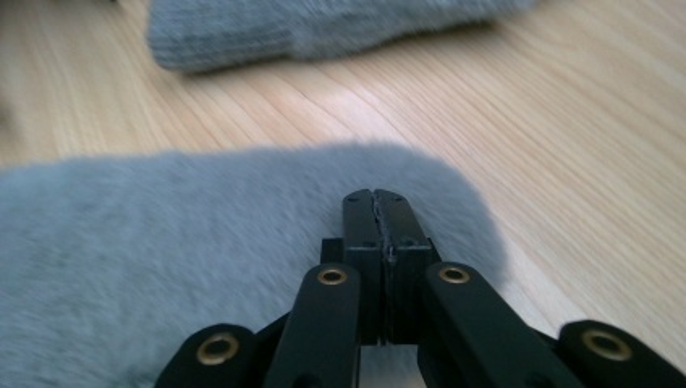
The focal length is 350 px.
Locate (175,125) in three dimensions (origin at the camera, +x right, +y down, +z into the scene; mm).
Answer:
(-74, -30, 156)

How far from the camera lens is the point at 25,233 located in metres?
0.12

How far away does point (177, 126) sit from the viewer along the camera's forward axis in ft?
0.51

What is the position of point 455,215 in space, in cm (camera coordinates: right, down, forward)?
(3.7, 0.7, 11.6)

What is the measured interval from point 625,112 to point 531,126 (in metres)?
0.04

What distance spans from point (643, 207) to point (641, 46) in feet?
0.29

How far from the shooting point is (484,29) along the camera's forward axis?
0.576 feet

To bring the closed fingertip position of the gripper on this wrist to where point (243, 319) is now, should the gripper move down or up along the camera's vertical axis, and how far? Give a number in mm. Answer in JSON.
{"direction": "down", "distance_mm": 28}

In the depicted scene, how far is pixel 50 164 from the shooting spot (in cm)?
14.6

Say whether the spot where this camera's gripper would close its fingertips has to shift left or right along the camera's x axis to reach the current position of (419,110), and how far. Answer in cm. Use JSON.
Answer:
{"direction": "right", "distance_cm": 2.5}

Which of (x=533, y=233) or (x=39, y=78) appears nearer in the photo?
(x=533, y=233)

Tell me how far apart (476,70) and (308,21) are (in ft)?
0.26

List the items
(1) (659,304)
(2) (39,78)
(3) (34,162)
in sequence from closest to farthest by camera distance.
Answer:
(1) (659,304) < (3) (34,162) < (2) (39,78)

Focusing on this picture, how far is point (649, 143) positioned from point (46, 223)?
0.23 m

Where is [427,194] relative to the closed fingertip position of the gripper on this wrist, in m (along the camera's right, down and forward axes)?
(0.021, -0.006, 0.010)

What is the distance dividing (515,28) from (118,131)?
0.20m

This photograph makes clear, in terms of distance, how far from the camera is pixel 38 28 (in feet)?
0.62

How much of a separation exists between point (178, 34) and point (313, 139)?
72 millimetres

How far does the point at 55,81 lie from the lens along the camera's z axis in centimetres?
17.1

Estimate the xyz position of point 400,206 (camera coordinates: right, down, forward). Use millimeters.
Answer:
(16, 3, 95)

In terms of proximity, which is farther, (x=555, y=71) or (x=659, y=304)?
(x=555, y=71)

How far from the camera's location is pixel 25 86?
0.17 m

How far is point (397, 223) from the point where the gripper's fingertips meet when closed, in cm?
2.6

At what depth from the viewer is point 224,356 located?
0.05m

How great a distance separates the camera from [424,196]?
0.12 m

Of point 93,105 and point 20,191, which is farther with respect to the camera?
point 93,105

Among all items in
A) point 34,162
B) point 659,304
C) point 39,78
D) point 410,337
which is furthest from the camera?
point 39,78
